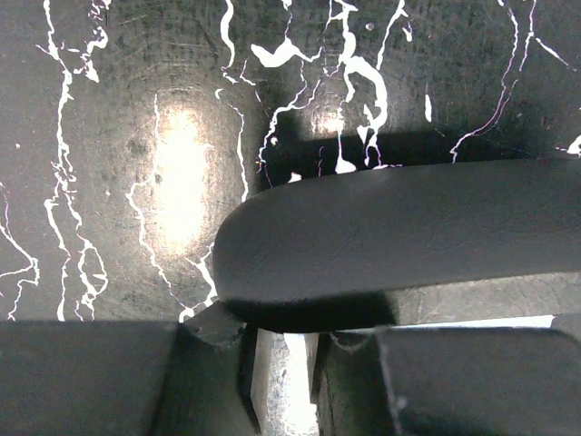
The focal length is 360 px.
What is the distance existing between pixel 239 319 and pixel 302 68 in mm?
93

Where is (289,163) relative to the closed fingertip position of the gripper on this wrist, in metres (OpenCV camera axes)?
(0.001, -0.042, -0.007)

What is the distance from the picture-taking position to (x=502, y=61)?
5.23 inches

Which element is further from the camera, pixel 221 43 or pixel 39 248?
pixel 39 248

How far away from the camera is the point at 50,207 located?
0.471 ft

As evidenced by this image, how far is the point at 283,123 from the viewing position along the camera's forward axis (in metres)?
0.14

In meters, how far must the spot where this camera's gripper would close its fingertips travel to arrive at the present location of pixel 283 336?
0.04

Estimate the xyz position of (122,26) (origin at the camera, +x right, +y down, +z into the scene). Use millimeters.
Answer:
(-59, -68, 122)

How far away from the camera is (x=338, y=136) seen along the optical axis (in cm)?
14.0

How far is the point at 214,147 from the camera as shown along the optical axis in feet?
0.46

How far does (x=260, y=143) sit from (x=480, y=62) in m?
0.09

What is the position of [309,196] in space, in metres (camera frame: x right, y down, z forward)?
(0.005, -0.007, 0.099)

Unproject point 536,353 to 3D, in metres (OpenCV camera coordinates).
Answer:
(0.023, 0.012, 0.033)

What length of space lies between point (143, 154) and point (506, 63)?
0.14 m

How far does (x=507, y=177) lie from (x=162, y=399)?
0.356 feet

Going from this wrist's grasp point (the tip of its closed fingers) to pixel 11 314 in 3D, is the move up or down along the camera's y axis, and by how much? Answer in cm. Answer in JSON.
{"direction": "down", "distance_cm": 2.4}

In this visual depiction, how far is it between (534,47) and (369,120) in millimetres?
67

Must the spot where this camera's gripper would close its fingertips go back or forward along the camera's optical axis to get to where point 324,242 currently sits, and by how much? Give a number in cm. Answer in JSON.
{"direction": "back", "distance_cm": 6.3}

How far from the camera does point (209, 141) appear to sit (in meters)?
0.14

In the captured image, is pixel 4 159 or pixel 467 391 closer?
pixel 467 391

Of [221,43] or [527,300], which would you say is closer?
[527,300]

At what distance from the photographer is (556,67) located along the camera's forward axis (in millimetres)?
135

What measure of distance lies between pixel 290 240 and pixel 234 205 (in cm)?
6.5

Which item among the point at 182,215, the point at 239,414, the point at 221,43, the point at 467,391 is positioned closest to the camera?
the point at 467,391

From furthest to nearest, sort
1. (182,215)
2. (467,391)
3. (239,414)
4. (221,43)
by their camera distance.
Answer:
(182,215) → (221,43) → (239,414) → (467,391)

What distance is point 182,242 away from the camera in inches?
5.99

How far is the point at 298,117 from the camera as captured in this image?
13.6 centimetres
